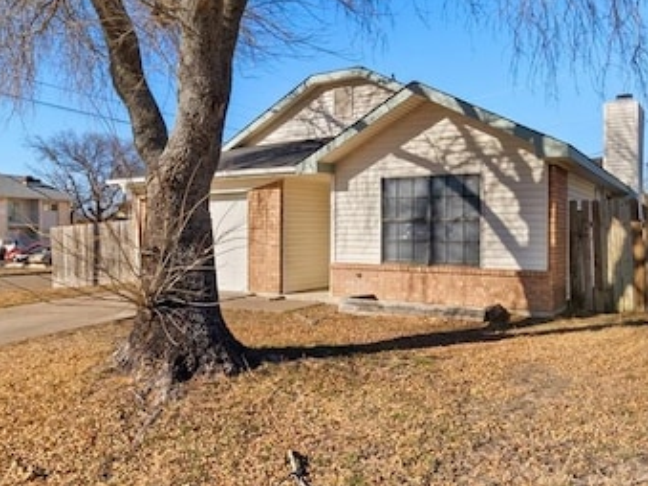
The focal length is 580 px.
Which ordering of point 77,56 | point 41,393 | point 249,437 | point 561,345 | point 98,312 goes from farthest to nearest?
point 98,312
point 77,56
point 561,345
point 41,393
point 249,437

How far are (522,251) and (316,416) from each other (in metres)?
5.97

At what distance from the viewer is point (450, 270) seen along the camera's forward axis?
1005cm

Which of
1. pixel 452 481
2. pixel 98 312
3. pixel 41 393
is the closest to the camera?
pixel 452 481

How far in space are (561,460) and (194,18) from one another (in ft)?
16.0

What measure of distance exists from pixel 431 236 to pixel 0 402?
7.13 m

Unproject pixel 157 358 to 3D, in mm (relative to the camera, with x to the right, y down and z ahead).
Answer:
(-1514, 1062, 5407)

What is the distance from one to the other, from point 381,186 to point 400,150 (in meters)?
0.76

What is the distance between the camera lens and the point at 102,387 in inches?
211

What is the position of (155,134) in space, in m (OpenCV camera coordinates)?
(-1.78, -1.15, 6.29)

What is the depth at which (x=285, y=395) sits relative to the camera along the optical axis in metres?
5.11

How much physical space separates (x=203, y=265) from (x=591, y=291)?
24.0 ft

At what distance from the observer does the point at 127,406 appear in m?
4.89

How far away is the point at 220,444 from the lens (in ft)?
13.6

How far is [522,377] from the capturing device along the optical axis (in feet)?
18.8

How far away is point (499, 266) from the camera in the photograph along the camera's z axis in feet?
31.6

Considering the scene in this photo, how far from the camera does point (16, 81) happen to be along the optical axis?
829 centimetres

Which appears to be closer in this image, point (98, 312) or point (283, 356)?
point (283, 356)

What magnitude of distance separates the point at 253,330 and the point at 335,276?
10.3 feet

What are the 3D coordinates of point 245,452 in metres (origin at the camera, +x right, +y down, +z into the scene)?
(-0.53, 1.43, 4.00)

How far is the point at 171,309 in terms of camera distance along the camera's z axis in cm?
549

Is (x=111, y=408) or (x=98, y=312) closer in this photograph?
(x=111, y=408)
